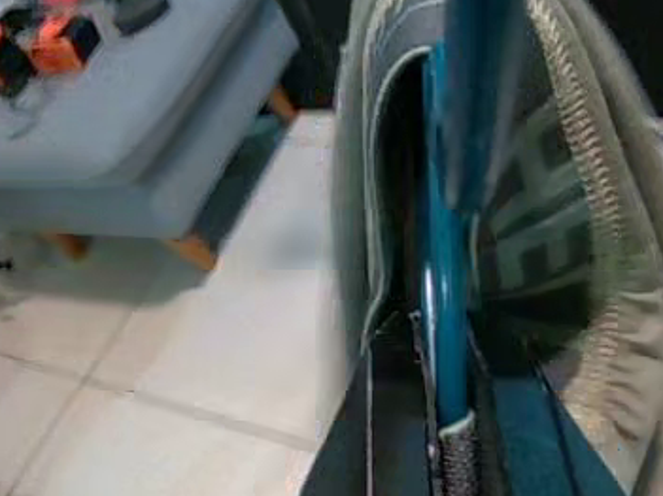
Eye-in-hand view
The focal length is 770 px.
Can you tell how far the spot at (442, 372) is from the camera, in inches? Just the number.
3.3

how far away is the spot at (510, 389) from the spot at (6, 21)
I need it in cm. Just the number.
136.9

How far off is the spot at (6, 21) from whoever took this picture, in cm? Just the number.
127.2

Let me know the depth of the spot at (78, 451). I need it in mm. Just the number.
1095

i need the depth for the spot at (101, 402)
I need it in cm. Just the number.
113.5

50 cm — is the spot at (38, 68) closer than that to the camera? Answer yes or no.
no

